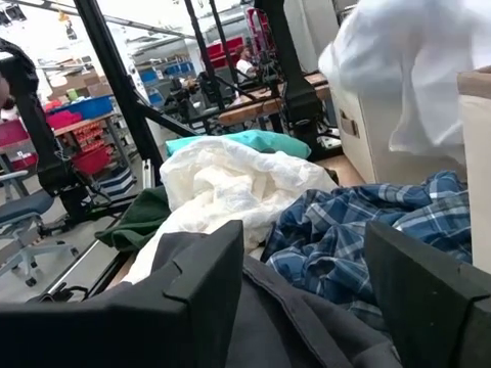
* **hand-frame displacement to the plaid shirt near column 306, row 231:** right 2 cm / down 11 cm / forward 20 cm
